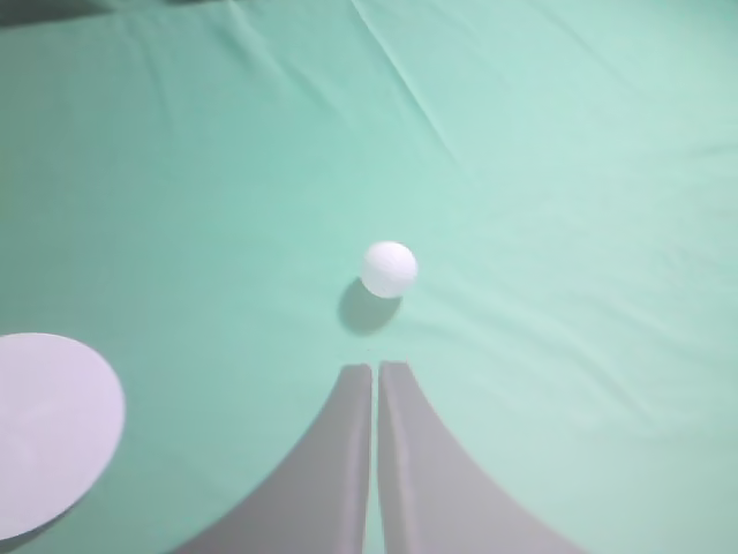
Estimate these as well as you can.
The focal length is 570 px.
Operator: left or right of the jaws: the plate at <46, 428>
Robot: Left
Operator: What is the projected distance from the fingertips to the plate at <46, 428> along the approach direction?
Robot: Approx. 0.173 meters
